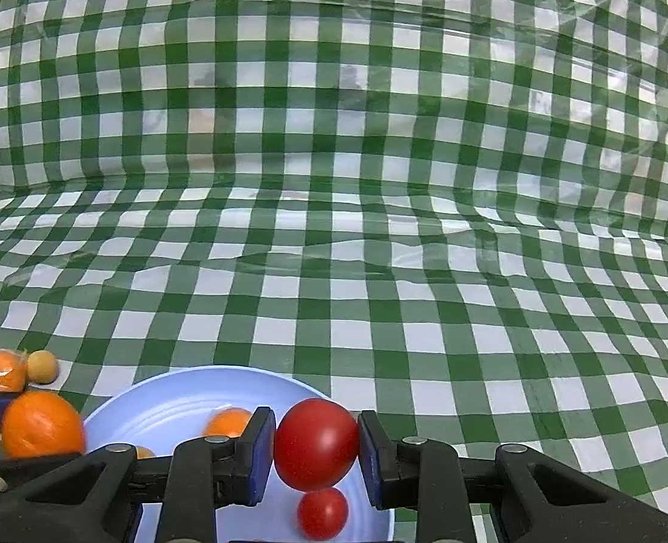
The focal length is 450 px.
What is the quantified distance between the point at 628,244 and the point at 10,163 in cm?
87.1

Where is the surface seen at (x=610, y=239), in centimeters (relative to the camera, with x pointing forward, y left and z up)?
(51.5, -36.5, 5.0)

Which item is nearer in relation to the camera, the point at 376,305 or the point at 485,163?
the point at 376,305

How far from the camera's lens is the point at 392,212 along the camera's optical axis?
0.526m

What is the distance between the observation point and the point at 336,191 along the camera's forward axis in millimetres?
566

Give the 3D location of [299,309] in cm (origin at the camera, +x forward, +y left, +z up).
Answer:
(38.8, 3.0, -3.3)

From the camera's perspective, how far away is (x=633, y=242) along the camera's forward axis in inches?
20.47

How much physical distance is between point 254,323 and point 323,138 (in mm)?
279

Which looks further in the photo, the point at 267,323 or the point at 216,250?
the point at 216,250

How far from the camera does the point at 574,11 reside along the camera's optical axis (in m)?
0.473

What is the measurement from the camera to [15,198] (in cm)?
53.7

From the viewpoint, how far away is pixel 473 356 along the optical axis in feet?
1.178

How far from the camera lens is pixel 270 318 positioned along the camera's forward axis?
376 mm

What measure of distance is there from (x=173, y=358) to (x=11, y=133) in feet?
1.494

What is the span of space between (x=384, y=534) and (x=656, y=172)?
2.106ft

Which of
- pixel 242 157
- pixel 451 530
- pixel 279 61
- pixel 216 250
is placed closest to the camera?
pixel 451 530

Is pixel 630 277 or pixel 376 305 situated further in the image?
pixel 630 277

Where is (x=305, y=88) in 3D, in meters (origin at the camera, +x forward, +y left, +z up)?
(0.522, 0.033, 0.226)

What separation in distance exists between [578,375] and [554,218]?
299 millimetres

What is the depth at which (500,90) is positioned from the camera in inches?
20.36

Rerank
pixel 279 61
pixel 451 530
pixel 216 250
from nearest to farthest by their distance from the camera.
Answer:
1. pixel 451 530
2. pixel 216 250
3. pixel 279 61

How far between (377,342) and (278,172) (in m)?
0.295

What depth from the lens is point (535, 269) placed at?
18.68 inches
